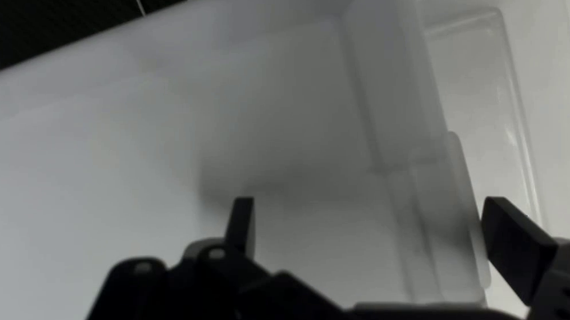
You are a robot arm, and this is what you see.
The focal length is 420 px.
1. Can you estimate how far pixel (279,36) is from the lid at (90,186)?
9.9 centimeters
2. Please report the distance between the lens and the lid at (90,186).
17.4 centimeters
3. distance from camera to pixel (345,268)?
16.3 centimeters
